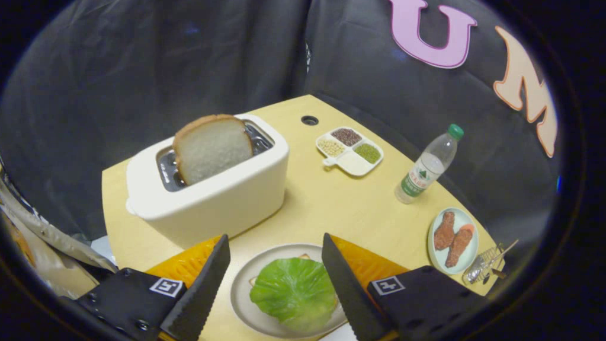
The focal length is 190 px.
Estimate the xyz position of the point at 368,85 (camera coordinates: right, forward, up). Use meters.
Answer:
(0.232, 0.581, 0.330)

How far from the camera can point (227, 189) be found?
19.8 centimetres

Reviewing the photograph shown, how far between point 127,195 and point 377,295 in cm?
48.3

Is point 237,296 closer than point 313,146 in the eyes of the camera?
Yes

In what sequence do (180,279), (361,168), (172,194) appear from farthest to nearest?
(361,168)
(172,194)
(180,279)

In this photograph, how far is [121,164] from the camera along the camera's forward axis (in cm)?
34.4

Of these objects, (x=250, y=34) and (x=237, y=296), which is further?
(x=250, y=34)

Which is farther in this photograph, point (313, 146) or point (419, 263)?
point (313, 146)

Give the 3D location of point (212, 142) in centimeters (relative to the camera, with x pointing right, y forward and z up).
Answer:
(-10.1, 19.8, 3.6)

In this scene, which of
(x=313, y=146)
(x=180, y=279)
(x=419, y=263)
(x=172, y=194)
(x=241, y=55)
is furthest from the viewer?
(x=241, y=55)

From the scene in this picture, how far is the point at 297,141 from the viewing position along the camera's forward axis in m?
0.506

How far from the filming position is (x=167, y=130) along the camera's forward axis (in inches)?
23.41

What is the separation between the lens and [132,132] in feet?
1.622

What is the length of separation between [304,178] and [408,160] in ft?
1.104

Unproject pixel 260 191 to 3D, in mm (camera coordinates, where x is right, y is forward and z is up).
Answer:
(-55, 252, -33)

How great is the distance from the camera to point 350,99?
26.25 inches

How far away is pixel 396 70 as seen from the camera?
47.6cm

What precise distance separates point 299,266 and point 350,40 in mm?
740

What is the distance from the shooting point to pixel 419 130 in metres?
0.535

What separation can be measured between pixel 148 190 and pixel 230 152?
0.113 meters

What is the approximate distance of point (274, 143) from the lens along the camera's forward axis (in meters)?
0.250

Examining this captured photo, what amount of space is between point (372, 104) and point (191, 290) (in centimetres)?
70.7

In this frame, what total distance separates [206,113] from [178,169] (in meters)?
0.579
